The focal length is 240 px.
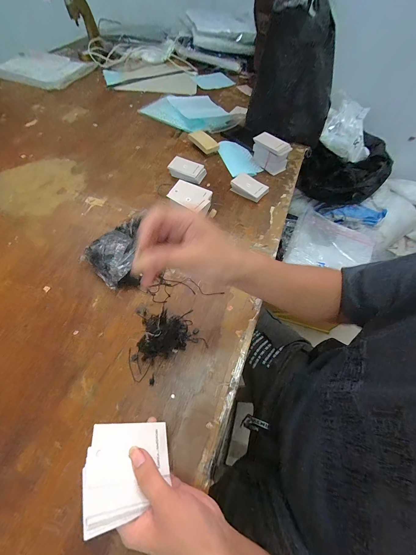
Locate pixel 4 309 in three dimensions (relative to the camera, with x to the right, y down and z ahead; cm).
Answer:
(-35.1, 5.5, 41.2)

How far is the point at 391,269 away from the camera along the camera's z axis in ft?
0.93

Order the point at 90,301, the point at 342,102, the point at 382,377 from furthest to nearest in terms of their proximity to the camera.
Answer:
the point at 342,102
the point at 90,301
the point at 382,377

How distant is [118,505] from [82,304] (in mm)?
301

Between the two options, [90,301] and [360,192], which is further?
[360,192]

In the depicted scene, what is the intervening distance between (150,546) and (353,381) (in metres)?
0.26

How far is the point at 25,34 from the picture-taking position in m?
0.91

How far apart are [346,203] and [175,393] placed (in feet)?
3.70

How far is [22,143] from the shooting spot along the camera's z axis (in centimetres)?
66.7

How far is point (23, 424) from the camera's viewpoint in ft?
1.07

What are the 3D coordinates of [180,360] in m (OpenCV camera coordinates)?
(-0.043, 0.132, 0.379)

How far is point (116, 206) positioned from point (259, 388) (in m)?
0.54

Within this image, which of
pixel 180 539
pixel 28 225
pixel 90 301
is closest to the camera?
pixel 180 539

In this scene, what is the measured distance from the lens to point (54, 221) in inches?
20.59

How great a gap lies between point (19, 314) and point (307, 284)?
1.535 feet

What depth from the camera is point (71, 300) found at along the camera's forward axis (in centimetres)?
43.0

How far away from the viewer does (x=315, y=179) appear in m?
1.18

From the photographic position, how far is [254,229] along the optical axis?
539mm

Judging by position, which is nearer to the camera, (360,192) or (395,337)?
(395,337)

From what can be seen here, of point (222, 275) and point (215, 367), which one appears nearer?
point (222, 275)

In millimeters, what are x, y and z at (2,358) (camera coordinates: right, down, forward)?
(-319, 126, 371)

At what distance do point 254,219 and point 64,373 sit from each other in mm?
467

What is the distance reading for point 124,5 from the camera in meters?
1.19
